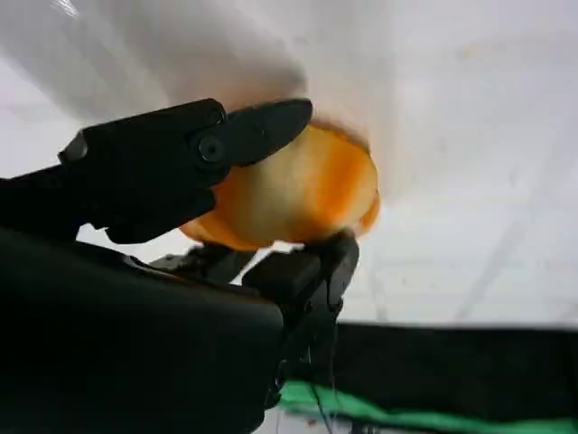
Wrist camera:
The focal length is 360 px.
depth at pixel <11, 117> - 19 cm
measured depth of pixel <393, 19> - 11 cm
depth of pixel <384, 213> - 22 cm
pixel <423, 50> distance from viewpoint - 12 cm
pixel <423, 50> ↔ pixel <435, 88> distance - 2 cm
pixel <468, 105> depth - 14 cm
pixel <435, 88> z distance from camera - 13 cm
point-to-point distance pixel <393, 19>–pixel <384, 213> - 13 cm
